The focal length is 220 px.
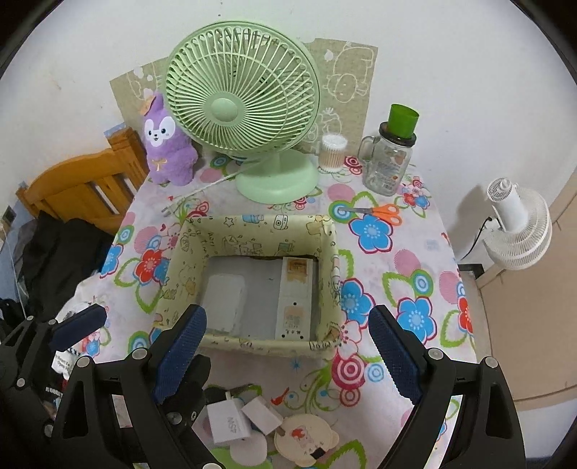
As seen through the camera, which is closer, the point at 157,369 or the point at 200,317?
the point at 157,369

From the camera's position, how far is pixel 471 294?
3.278ft

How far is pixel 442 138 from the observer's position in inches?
16.68

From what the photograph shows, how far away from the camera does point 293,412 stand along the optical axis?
0.754ft

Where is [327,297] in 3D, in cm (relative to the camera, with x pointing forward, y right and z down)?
(23.9, 4.5, 5.6)

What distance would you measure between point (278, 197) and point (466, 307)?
0.411 meters

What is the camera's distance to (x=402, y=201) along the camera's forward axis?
419 millimetres

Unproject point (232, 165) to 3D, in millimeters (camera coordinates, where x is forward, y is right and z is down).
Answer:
(490, -129, -193)

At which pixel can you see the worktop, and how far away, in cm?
[426, 253], 35.1 cm

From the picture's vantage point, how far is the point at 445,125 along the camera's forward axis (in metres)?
0.390

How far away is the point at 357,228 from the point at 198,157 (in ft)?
1.415

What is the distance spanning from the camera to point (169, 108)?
0.812ft

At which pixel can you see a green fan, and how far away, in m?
(242,108), 0.219 m

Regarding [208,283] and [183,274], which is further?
[208,283]

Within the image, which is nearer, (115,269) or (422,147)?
(115,269)

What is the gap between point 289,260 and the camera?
31.8cm

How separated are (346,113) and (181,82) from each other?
356mm

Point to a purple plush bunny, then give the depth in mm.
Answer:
[168,144], 380 mm

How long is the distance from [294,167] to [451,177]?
50.4cm

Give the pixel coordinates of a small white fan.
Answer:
(516,231)

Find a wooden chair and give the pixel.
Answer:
(79, 188)

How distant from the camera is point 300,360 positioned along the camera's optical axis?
0.269m
